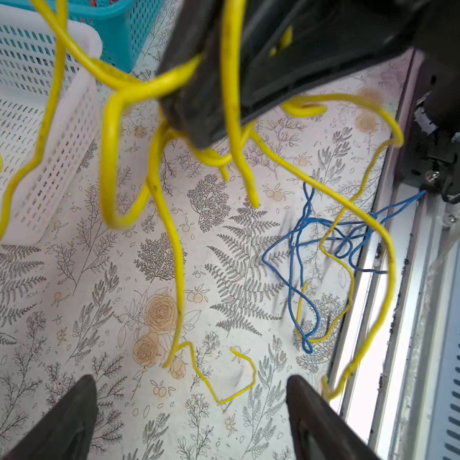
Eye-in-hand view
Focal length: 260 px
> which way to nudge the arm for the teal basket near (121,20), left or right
Left
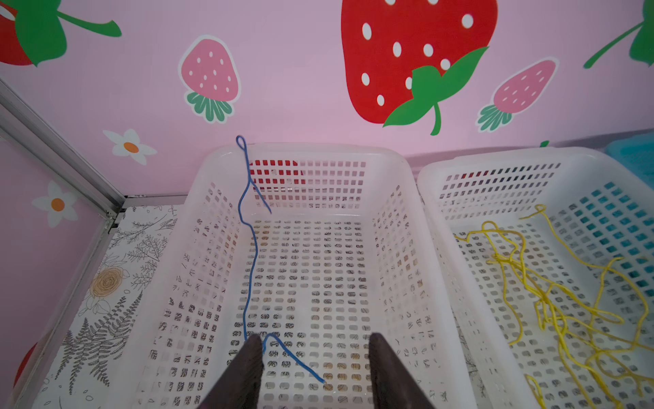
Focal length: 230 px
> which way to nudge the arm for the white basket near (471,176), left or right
Right
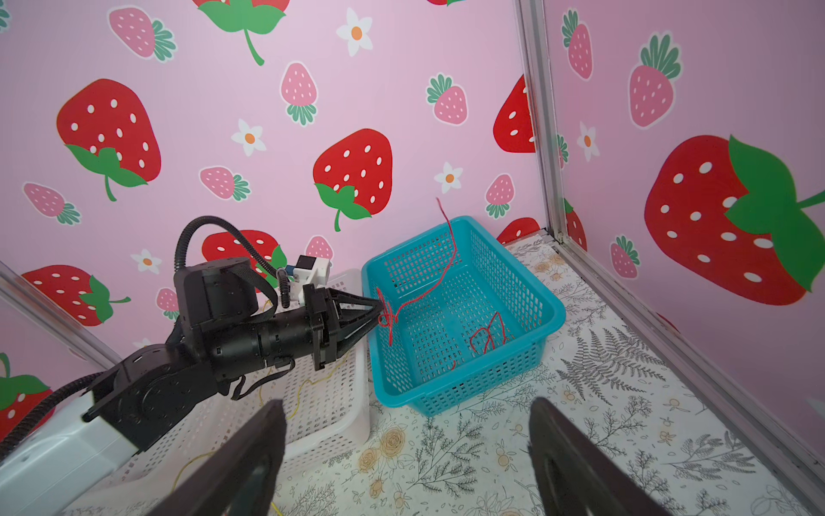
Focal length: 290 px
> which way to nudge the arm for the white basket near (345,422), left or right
Left
